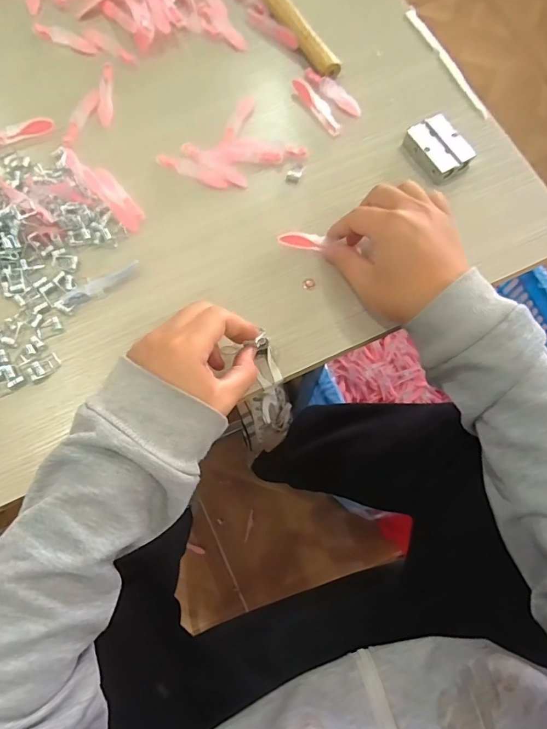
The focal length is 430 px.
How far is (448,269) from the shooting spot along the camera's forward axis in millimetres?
362

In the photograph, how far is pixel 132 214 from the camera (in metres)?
0.454

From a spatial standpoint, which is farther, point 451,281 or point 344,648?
point 344,648

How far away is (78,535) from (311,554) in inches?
35.11

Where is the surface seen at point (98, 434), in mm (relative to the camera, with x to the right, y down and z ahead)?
(-120, 50, 288)

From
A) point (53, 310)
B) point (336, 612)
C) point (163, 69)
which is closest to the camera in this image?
point (53, 310)

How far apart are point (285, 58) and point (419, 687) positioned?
0.645m

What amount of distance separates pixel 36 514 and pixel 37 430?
4.64 inches

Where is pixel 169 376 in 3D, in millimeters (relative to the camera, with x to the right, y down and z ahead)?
(-72, 11, 297)

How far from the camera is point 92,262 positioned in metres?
0.436

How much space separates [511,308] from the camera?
1.153 feet

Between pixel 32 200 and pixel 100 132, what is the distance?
0.114 metres

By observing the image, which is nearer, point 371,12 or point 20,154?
point 20,154

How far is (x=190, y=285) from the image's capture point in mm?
430

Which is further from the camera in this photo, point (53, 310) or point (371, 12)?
point (371, 12)

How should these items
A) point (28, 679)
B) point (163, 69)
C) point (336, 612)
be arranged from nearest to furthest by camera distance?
point (28, 679), point (163, 69), point (336, 612)

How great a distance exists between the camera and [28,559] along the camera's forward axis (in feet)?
0.839

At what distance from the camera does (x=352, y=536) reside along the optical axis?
3.501 feet

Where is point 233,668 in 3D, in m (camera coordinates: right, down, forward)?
(-0.046, 0.352, 0.454)

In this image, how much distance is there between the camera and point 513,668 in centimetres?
28.8

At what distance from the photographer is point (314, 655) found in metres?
0.567

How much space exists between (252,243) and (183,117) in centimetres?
17.8

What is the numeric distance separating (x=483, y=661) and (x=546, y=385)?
0.713ft
